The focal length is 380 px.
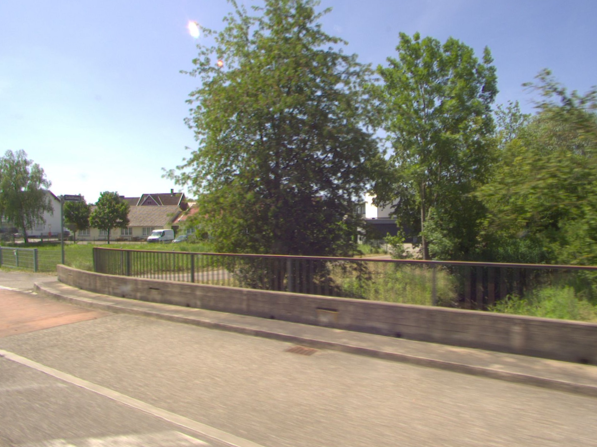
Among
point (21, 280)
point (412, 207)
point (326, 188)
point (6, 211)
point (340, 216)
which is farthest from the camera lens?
point (6, 211)

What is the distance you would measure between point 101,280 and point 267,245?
416cm

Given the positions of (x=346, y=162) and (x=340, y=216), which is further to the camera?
(x=340, y=216)

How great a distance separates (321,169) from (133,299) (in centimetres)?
581

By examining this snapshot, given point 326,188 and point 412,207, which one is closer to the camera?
point 326,188

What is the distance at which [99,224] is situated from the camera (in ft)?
198

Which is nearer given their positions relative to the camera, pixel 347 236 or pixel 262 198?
pixel 262 198

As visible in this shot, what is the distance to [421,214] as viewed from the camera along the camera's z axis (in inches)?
985

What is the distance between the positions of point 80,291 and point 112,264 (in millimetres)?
1693

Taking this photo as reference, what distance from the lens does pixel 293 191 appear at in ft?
34.9

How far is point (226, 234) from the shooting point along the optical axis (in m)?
10.1

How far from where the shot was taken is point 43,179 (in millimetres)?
63534

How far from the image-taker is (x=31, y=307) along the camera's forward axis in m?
7.91

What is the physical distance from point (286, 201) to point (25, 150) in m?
66.7

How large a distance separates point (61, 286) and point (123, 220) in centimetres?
5571

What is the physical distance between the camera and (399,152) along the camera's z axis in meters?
25.7

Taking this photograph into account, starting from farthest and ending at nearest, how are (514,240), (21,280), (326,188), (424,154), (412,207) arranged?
(514,240) > (412,207) > (424,154) > (21,280) > (326,188)

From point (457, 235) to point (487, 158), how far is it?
496 centimetres

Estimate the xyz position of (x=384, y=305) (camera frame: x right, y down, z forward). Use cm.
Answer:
(372, 339, 1605)

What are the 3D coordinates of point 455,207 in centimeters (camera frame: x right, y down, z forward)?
(1072, -106, 2530)

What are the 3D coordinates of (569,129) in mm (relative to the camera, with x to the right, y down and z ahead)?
(5936, -1986, 8017)

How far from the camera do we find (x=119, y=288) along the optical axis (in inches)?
327

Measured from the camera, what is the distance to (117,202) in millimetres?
62415
